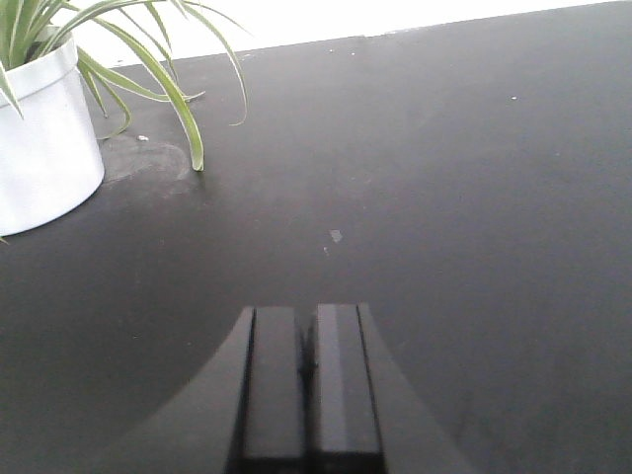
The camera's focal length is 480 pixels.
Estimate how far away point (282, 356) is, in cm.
9.8
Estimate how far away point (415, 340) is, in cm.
27.2
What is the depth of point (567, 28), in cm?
64.6
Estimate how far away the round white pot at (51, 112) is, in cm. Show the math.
Actual size ~ 14.0 cm
Endpoints: (51, 51), (51, 219)
Apparent size = 219 - 51 = 168 px
Distance from the camera = focal length * actual size / apparent size = 480 * 14.0 / 168 = 40.0 cm
